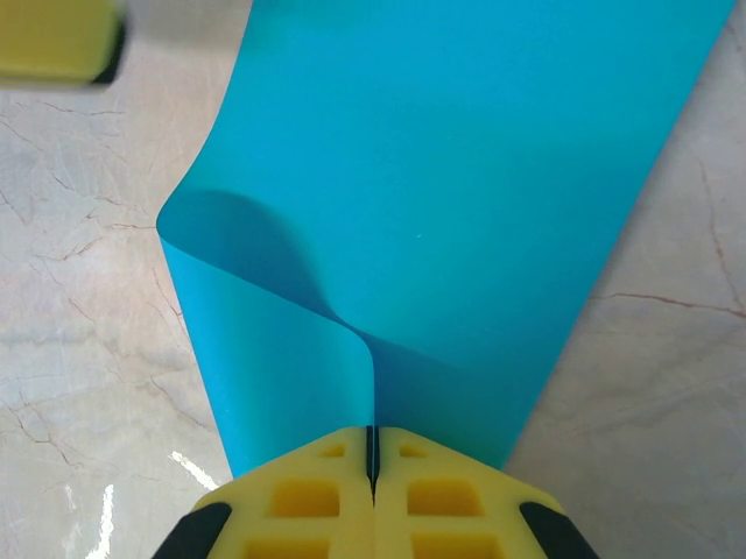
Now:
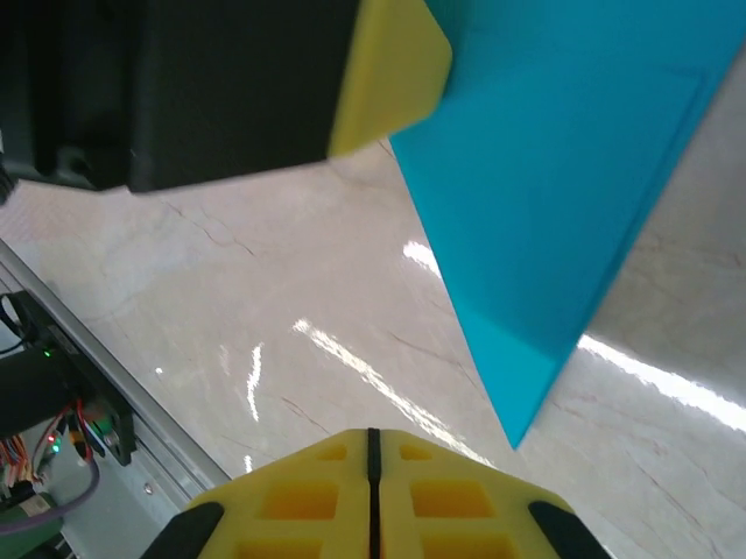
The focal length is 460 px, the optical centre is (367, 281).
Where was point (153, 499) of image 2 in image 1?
out of view
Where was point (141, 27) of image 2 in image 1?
out of view
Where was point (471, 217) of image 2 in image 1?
hidden
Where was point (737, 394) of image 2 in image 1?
out of view
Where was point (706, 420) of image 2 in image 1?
out of view
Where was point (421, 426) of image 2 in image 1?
out of view
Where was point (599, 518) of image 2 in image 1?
out of view
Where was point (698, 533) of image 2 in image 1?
out of view
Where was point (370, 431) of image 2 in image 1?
on the gripper
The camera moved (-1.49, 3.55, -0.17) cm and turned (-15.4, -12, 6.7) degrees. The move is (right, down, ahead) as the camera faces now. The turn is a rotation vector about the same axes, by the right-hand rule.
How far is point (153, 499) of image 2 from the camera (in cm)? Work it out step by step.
Match in image 1: out of view, so can't triangulate
Estimated depth ≈ 36.6 cm
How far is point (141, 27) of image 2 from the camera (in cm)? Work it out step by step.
Match in image 1: out of view, so can't triangulate
Estimated depth ≈ 6.5 cm
